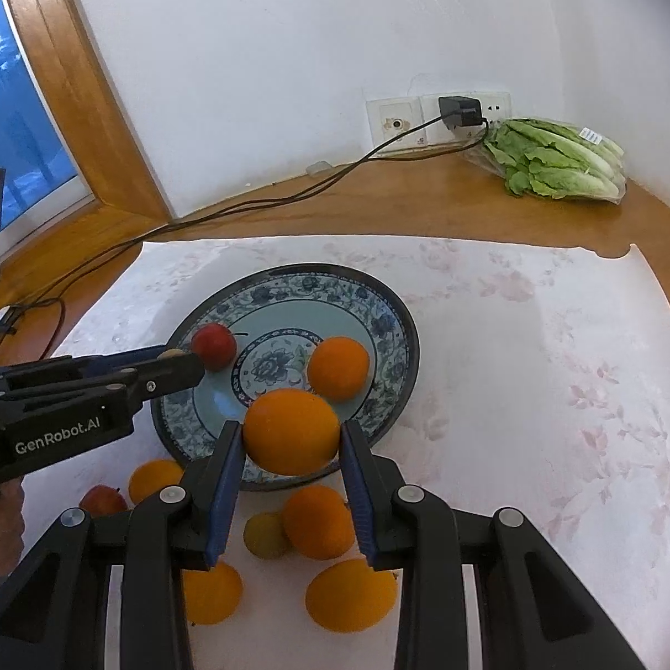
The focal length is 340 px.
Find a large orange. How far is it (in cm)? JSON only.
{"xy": [337, 369], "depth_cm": 17.3}
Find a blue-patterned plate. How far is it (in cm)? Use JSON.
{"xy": [279, 312], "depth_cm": 25.6}
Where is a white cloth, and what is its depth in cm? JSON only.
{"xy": [555, 401], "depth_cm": 15.1}
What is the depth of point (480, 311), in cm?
21.2
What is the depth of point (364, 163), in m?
0.453
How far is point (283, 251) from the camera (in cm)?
33.4
